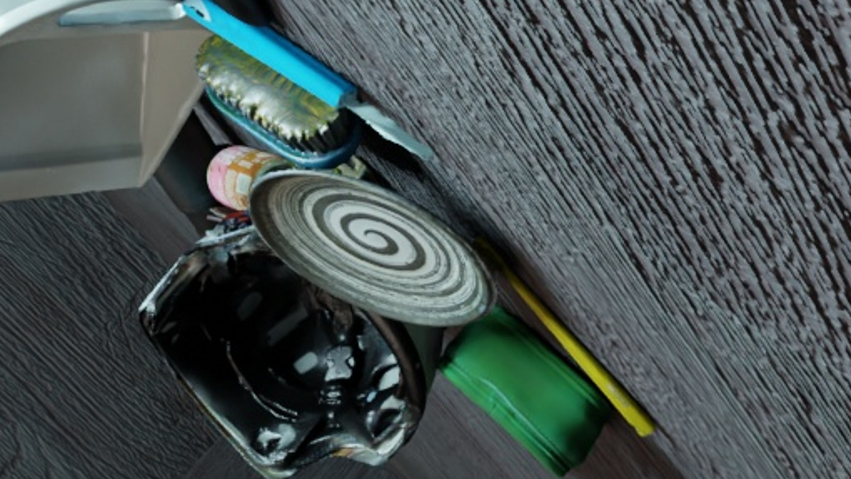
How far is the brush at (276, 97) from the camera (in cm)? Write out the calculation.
Edges: (197, 67), (352, 160)
Physical size across the view ≈ 12.0 cm
Apparent size = √((352 − 197)² + (160 − 67)²) = 181 px
Focal length ≈ 1530 px
Distance = focal length × physical size / apparent size = 1530 × 12.0 / 181 = 101.4 cm
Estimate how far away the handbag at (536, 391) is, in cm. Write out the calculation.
Edges: (461, 331), (593, 446)
Physical size across the view ≈ 13.2 cm
Apparent size = √((593 − 461)² + (446 − 331)²) = 175 px
Distance = focal length × physical size / apparent size = 1530 × 13.2 / 175 = 115.4 cm
